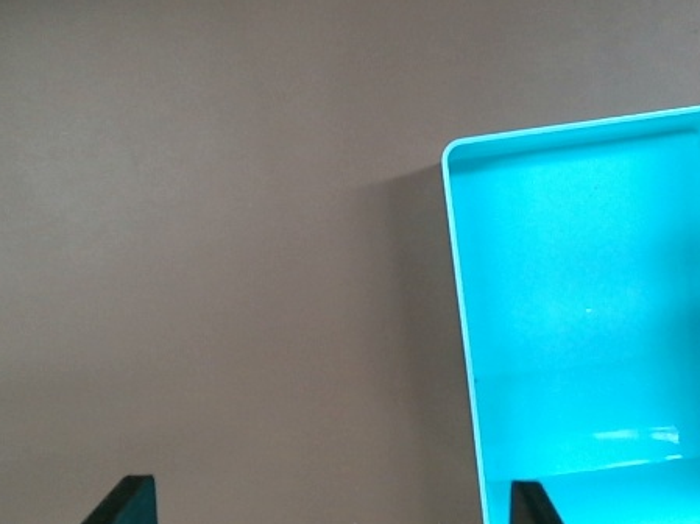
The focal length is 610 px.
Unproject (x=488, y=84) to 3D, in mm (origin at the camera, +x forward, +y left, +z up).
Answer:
(515, -119, 152)

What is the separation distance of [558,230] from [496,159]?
83 mm

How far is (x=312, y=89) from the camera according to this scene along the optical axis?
52.5 cm

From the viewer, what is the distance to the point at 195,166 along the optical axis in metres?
0.54

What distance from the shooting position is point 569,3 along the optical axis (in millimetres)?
502

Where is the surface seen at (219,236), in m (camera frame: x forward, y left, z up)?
(0.545, 0.116, 0.023)

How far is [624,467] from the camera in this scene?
542mm

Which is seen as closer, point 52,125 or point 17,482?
point 52,125

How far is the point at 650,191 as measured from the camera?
51.4cm

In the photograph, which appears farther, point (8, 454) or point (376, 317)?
point (8, 454)

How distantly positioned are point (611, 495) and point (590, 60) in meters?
0.38

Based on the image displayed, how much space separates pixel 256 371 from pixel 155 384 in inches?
3.78

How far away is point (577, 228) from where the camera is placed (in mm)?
522

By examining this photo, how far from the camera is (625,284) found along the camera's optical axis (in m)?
0.52

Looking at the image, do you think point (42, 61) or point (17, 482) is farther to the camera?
point (17, 482)

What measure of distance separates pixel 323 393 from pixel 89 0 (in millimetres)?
400

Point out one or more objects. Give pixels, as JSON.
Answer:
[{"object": "empty bin", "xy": [459, 304]}]

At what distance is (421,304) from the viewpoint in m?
0.54
